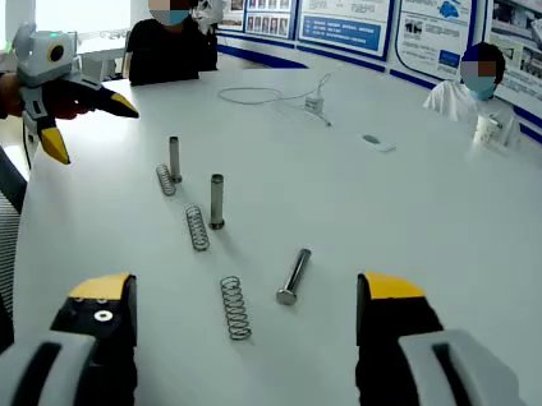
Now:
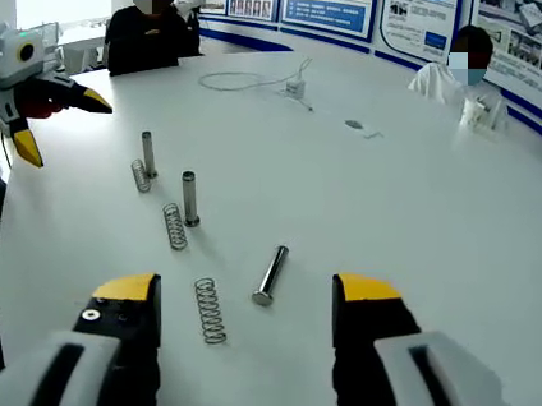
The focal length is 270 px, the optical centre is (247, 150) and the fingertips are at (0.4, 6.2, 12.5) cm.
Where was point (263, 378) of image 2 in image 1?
[285, 376]
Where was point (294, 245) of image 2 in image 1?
[314, 248]
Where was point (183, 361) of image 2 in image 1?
[206, 357]
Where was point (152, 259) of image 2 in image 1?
[175, 259]
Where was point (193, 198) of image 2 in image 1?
[220, 201]
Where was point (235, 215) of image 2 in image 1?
[258, 219]
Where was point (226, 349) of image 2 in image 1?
[250, 346]
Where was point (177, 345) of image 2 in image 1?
[198, 342]
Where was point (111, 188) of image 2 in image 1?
[135, 190]
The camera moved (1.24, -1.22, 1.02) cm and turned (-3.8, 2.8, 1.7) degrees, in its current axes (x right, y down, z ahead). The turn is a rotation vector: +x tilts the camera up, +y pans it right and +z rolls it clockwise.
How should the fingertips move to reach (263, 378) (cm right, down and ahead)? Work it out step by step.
In image 1: (285, 376)
Lens distortion: too large to triangulate
Depth by eye ~ 13.1 cm
Right of the camera ~ 1.1 cm
Down from the camera ~ 15.1 cm
From the fingertips = (right, down, depth) - fingertips = (1.1, 15.1, 13.1) - (0.4, 6.2, 12.5) = (0.7, 8.9, 0.6) cm
Between the fingers? no
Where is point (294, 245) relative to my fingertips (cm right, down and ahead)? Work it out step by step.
In image 1: (314, 248)
Lens distortion: too large to triangulate
Depth by eye ~ 24.2 cm
Right of the camera ~ 4.4 cm
Down from the camera ~ 9.0 cm
From the fingertips = (right, down, depth) - fingertips = (4.4, 9.0, 24.2) - (0.4, 6.2, 12.5) = (4.0, 2.8, 11.7) cm
Between the fingers? no
